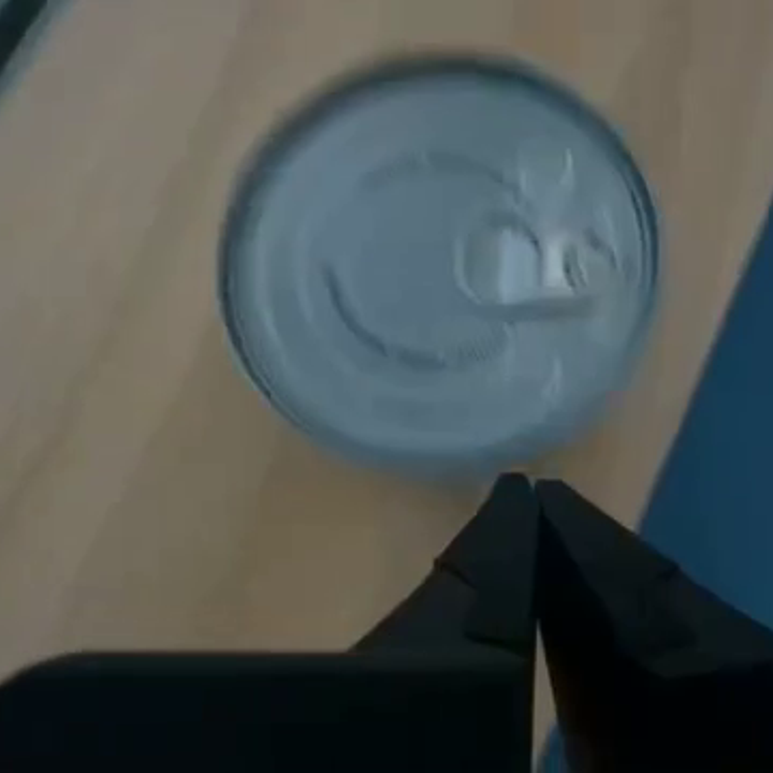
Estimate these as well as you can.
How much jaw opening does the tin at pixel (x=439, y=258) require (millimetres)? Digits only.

85

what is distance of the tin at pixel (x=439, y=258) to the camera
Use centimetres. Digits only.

13.4

